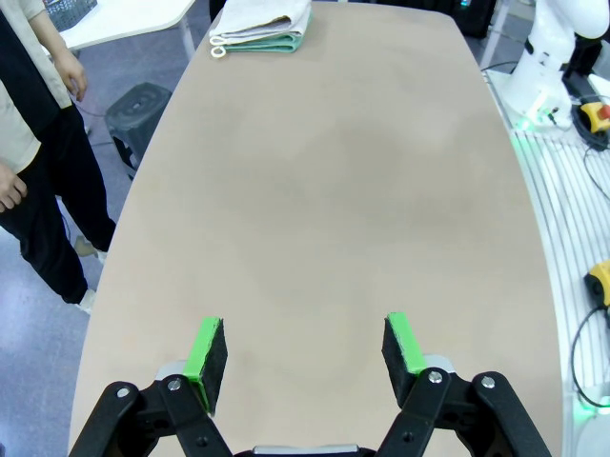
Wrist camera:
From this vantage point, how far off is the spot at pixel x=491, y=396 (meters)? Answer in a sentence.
The spot at pixel x=491, y=396 has a depth from the camera of 0.084 meters.

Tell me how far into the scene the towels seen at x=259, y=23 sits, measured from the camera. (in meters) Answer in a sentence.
Relative to the camera, the towels seen at x=259, y=23 sits at a depth of 0.591 meters.

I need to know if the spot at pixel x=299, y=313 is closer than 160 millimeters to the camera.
nope

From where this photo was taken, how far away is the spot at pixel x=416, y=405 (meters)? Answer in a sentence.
From the viewpoint of this photo, the spot at pixel x=416, y=405 is 0.085 meters away.

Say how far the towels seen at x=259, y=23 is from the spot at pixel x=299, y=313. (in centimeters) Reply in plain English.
Straight-line distance, the towels seen at x=259, y=23 to the spot at pixel x=299, y=313: 55.5 centimeters.

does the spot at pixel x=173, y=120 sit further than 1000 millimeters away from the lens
nope

